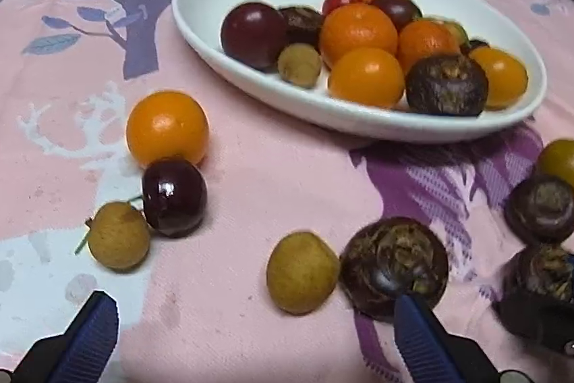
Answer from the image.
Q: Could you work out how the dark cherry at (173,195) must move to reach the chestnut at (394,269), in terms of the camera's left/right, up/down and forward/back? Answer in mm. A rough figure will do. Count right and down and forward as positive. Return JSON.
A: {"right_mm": 80, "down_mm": 26, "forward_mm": -13}
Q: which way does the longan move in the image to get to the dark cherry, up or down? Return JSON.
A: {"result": "up"}
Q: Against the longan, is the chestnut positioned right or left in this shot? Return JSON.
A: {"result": "right"}
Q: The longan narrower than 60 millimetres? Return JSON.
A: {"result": true}
